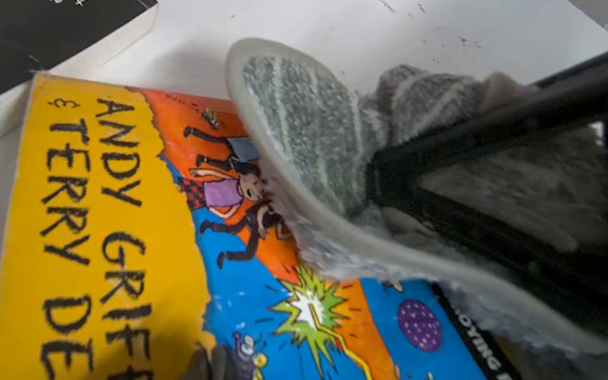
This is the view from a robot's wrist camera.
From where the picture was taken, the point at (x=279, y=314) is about 111 millimetres away.
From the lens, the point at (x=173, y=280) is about 98 millimetres away.
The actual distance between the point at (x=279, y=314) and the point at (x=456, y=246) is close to 61 millimetres.
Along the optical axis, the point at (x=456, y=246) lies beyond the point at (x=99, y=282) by 51 millimetres.
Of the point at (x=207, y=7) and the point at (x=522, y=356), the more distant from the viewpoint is the point at (x=207, y=7).
